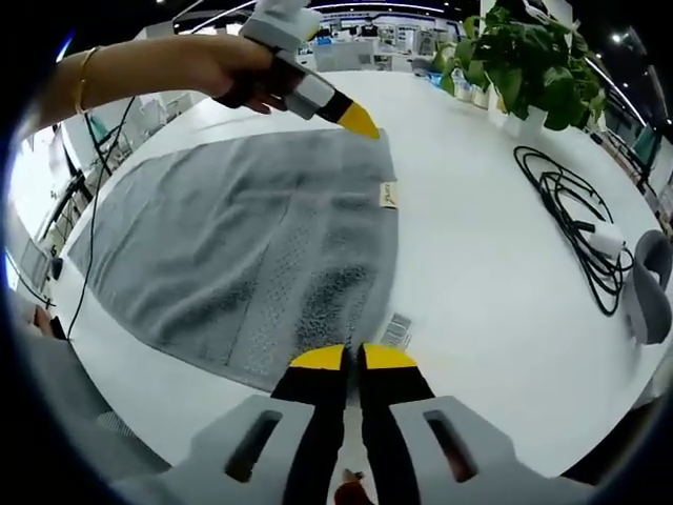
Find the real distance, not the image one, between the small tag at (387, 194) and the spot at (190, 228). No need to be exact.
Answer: 21 cm
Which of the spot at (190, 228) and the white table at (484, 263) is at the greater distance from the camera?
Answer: the spot at (190, 228)
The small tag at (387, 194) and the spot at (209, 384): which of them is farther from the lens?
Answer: the small tag at (387, 194)
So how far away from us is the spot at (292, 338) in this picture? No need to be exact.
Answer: 13 cm
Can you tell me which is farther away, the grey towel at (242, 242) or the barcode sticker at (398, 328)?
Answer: the grey towel
